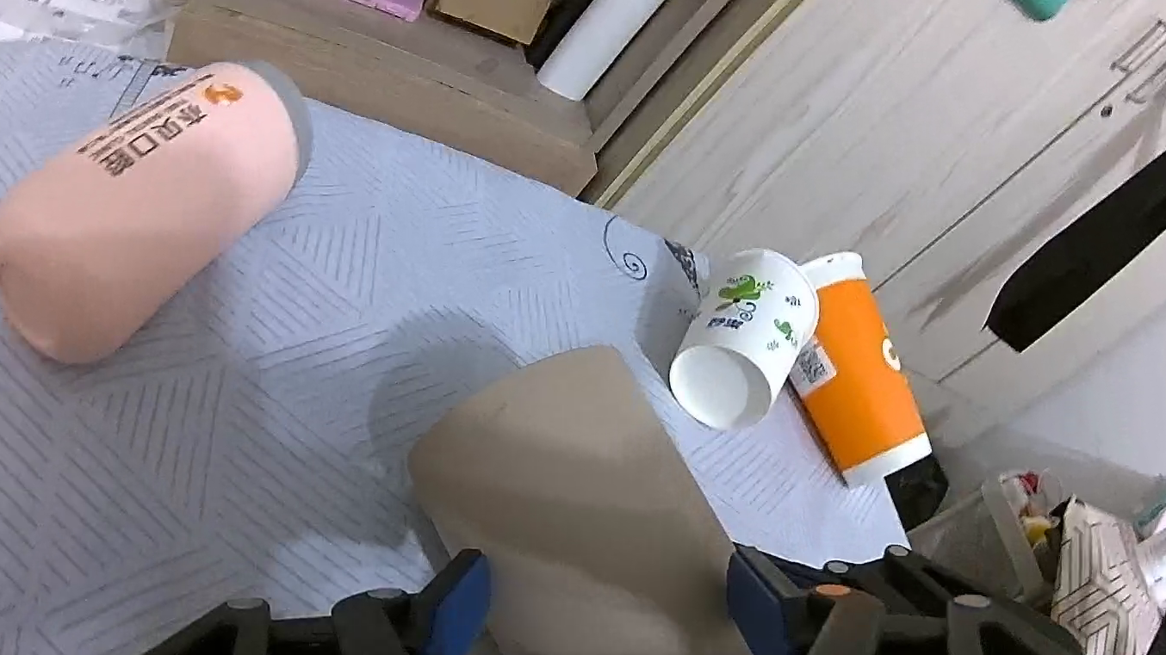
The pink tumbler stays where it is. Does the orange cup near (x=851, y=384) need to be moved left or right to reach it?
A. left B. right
A.
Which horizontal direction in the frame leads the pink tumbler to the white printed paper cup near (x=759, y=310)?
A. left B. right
B.
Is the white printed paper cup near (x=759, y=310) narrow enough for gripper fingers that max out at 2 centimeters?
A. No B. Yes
A.
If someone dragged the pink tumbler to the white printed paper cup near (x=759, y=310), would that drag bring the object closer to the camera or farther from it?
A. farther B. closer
A.
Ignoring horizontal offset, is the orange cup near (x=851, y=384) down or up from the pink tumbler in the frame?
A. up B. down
B.
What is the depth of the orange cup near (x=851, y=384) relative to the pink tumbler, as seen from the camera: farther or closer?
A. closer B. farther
B.
